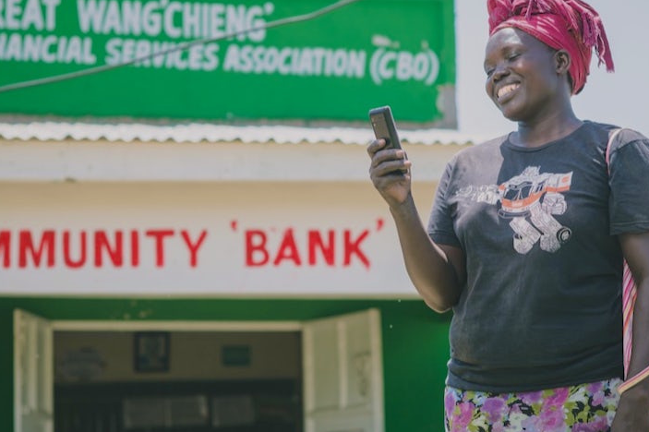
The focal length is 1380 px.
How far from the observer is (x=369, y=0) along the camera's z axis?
10.5 m

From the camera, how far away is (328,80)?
1028 cm

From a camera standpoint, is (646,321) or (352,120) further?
(352,120)

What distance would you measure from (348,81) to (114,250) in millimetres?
2781

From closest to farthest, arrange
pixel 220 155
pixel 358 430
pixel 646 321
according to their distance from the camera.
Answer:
pixel 646 321 < pixel 220 155 < pixel 358 430

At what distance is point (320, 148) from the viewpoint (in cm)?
810

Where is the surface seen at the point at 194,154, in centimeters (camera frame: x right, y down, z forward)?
(-75, -36, 803)

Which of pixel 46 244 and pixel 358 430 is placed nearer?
pixel 46 244

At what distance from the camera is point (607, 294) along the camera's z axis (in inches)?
109

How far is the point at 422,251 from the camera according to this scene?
286 cm

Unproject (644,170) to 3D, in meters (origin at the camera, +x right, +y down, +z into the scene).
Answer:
(0.64, -0.09, 2.75)

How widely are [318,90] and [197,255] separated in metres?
2.40

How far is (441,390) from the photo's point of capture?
989 centimetres

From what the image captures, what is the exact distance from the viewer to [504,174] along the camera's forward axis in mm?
2907

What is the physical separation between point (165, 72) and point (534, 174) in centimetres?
752

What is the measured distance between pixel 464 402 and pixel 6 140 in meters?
5.49

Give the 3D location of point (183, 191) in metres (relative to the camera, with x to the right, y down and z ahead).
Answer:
(-0.84, -0.15, 8.30)

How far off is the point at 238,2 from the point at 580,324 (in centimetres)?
800

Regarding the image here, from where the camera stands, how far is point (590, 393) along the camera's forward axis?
2.71 metres

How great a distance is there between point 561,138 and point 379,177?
0.41 m

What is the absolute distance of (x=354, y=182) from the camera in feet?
27.2

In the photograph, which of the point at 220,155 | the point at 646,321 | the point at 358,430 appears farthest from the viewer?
the point at 358,430

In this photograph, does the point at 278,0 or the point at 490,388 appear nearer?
the point at 490,388
